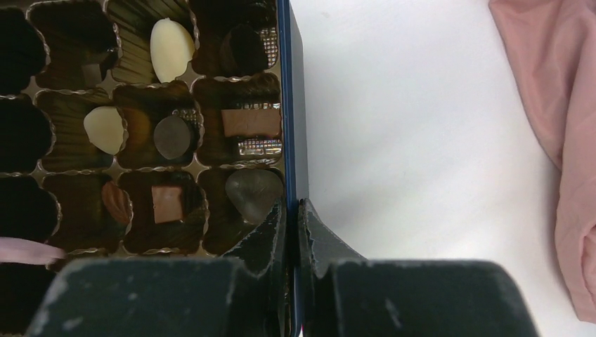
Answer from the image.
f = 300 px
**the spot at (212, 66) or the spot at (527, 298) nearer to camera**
The spot at (212, 66), I think.

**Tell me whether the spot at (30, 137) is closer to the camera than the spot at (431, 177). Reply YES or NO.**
YES.

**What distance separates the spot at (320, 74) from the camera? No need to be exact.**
Looks like 24 centimetres.

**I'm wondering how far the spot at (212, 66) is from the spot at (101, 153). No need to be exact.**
It comes to 9 centimetres.

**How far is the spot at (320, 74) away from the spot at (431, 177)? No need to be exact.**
Approximately 13 centimetres.

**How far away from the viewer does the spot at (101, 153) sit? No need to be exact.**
19 centimetres or so.

